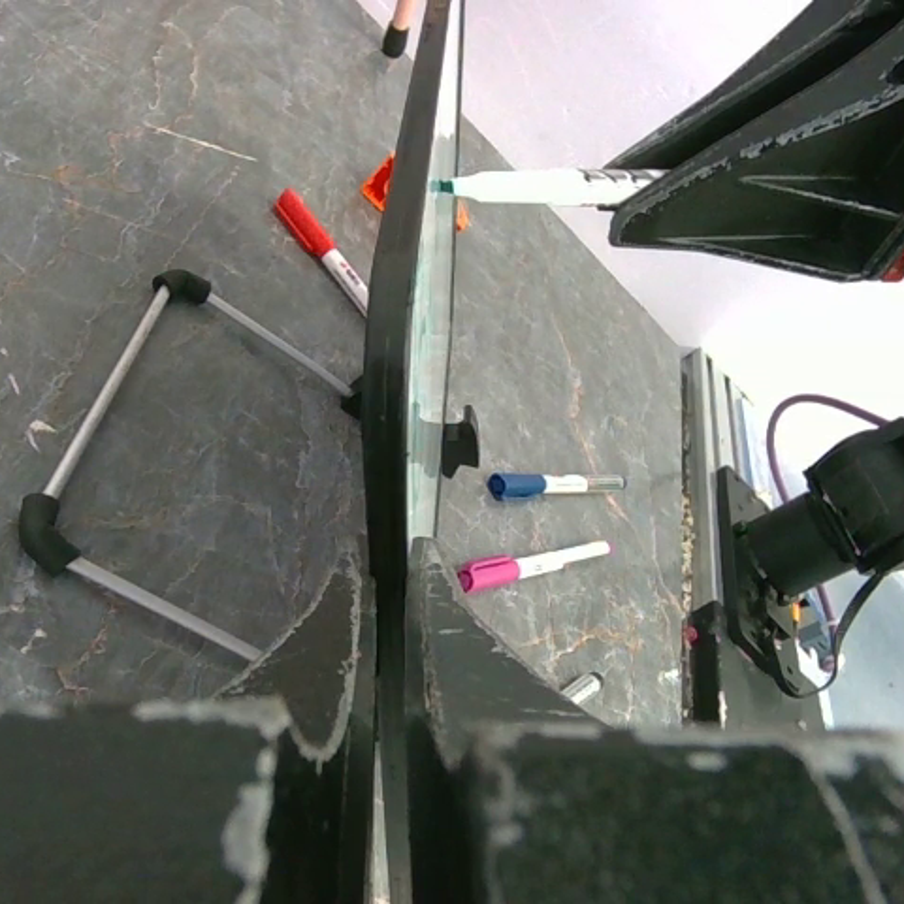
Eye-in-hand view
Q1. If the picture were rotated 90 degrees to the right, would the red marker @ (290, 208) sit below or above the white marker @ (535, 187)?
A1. above

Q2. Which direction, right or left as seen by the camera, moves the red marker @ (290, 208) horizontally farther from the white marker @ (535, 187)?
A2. left

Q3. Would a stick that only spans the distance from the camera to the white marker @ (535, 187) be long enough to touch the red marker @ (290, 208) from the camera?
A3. no

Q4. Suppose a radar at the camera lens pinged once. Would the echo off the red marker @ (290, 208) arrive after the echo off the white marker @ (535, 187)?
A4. yes

